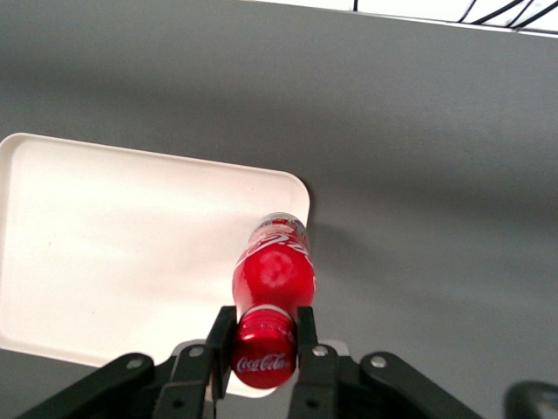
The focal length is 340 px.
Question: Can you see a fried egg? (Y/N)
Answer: N

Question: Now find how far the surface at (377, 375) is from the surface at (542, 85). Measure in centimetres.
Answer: 40.8 centimeters

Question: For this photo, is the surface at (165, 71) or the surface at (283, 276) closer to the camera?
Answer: the surface at (283, 276)

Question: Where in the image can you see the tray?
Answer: (105, 243)

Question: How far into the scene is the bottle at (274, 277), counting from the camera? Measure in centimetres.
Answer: 16.9 centimeters

